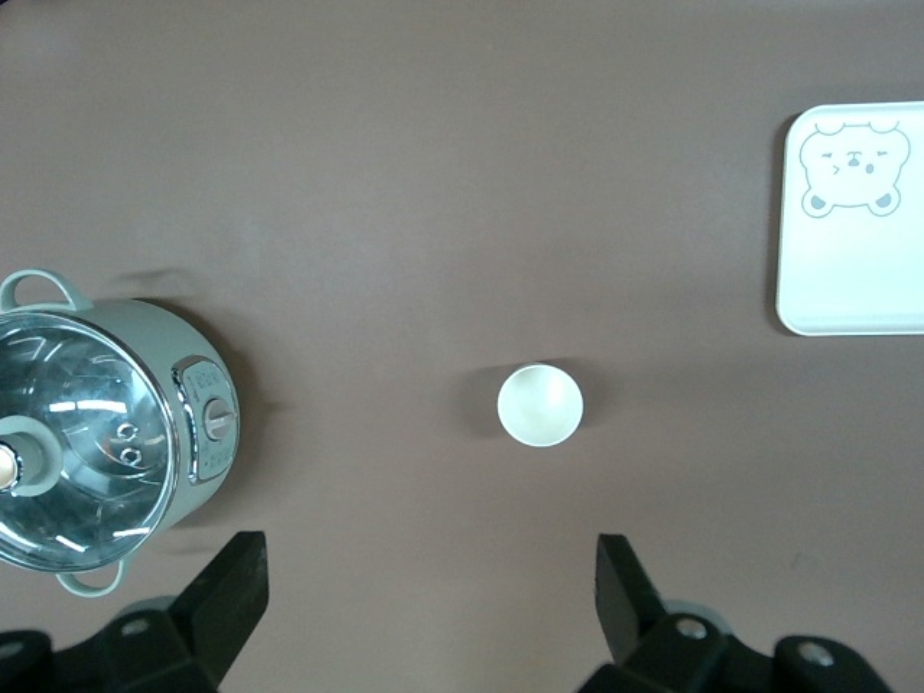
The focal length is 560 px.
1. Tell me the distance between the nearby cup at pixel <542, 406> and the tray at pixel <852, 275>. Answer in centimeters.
33.7 centimeters or so.
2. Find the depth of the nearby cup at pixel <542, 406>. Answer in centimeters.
That's 57.8 centimeters.
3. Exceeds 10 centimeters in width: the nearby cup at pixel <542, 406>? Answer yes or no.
no
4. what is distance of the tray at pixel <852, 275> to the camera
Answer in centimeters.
Depth: 55.5 centimeters.
